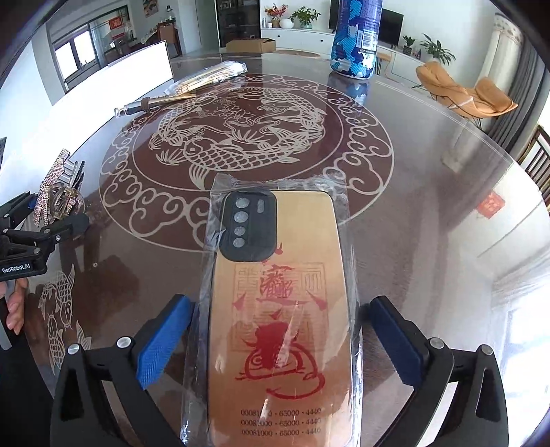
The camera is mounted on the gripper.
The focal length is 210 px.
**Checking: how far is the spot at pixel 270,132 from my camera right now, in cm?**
19.3

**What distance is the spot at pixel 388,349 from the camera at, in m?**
0.082

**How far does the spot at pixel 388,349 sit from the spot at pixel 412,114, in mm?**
331

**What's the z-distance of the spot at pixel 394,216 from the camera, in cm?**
14.4

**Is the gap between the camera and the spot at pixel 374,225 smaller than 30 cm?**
Yes

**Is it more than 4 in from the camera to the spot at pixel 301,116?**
Yes

